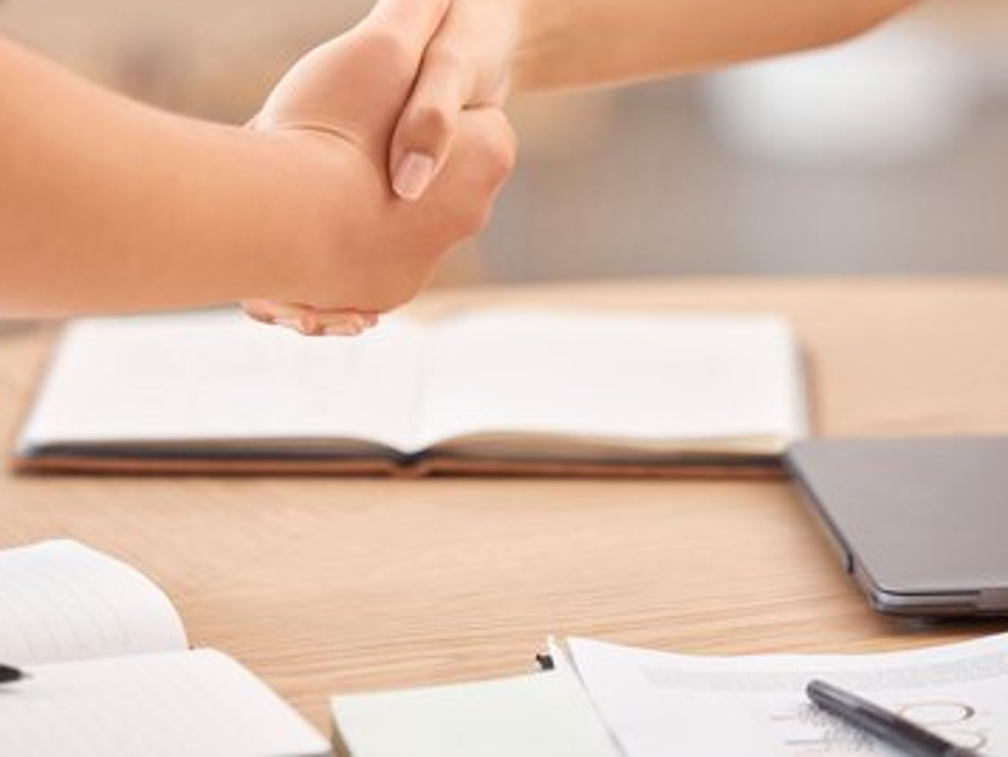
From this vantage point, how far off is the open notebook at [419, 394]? 1.43 meters
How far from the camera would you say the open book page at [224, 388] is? 1.44 meters
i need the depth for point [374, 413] 1.40 meters
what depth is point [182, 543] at 1.30 meters
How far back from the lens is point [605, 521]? 1.32 meters
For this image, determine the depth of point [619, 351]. 1.48 meters
